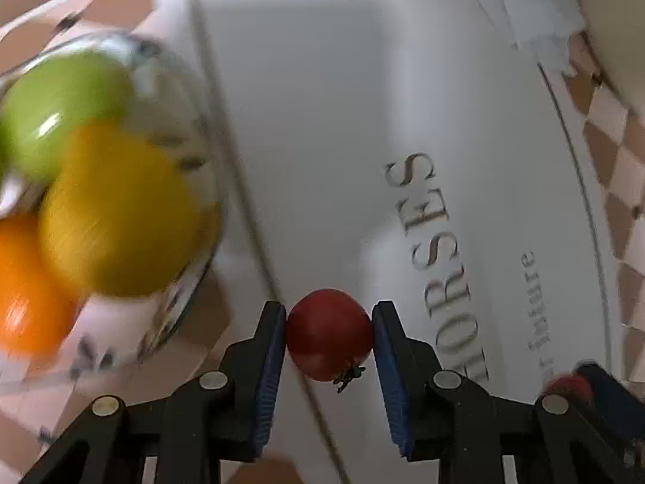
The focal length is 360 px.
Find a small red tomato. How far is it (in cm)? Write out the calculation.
Pixel: (328, 330)
Edge pixels: (287, 317), (368, 354)
Span in the image = √((368 − 287)² + (354 − 317)²) = 89 px
Physical span ≈ 2.8 cm
Depth = focal length × physical span ÷ span in the image = 360 × 2.8 ÷ 89 = 11.3 cm
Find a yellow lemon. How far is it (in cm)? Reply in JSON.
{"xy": [118, 223], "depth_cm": 10.2}
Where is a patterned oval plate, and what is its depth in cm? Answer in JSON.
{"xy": [115, 333], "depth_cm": 13.6}
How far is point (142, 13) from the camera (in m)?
0.169
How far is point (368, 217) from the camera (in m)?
0.183
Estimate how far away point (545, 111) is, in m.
0.215
